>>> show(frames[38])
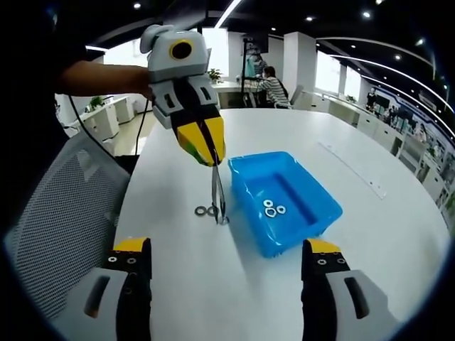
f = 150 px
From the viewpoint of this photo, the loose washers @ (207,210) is 23.3 cm away.
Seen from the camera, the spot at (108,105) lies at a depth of 217.8 cm.
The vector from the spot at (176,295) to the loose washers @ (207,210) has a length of 13.9 cm.
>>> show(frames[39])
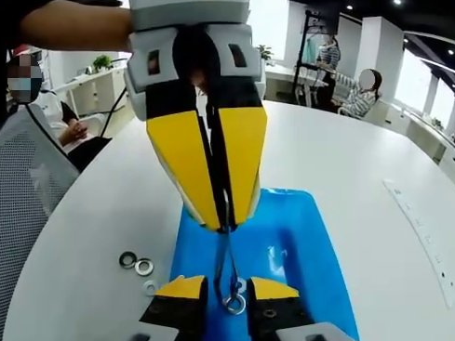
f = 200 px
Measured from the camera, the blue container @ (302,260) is 16.5 cm away.
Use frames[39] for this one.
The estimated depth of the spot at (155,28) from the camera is 9.9 cm.
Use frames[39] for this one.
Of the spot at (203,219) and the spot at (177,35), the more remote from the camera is the spot at (177,35).
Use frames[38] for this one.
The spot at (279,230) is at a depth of 19.9 cm.
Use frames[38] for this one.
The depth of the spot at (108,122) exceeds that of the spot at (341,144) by 180.5 cm.
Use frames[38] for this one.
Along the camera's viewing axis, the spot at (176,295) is 12.5 cm out.
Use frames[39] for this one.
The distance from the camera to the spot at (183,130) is 7.3 cm.
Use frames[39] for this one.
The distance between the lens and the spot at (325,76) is 185.2 cm.
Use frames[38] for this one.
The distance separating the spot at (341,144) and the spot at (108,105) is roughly 372.0 cm.
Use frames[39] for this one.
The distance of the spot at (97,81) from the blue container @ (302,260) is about 364.1 cm.
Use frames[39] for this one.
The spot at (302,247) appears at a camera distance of 17.2 cm.
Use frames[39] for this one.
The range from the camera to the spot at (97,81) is 253.5 cm.
